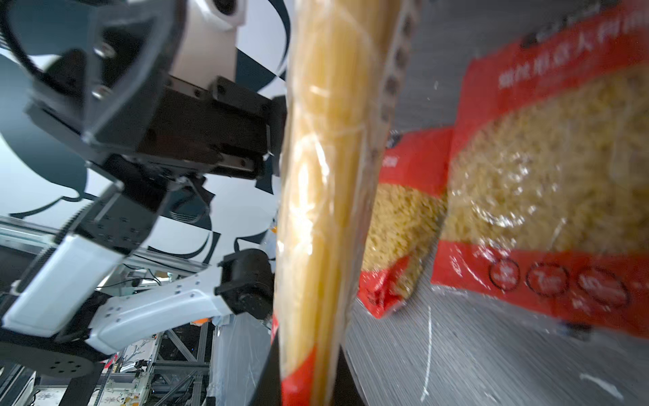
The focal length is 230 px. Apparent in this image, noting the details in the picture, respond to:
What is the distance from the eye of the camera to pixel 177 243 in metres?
0.645

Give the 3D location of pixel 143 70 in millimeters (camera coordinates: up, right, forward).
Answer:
(53, -70, 95)

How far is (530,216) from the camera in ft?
0.515

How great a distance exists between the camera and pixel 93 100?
0.111 meters

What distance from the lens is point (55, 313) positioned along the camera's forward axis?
11.67 inches

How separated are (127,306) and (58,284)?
0.331 feet

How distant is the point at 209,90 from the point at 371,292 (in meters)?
0.238

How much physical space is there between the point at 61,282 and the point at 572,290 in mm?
478

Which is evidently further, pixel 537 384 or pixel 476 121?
pixel 476 121

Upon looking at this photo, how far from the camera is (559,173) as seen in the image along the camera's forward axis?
14.7 centimetres

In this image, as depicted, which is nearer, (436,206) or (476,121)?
(476,121)

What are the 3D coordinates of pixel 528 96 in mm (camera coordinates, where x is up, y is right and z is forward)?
(77, 167, 173)

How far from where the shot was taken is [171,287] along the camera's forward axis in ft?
1.185

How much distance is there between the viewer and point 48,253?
267 mm

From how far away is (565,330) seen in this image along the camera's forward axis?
0.151 metres

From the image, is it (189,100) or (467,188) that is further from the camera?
(467,188)

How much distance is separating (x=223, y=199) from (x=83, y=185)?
0.299 m

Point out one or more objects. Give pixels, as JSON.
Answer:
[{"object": "packet", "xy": [323, 193]}]
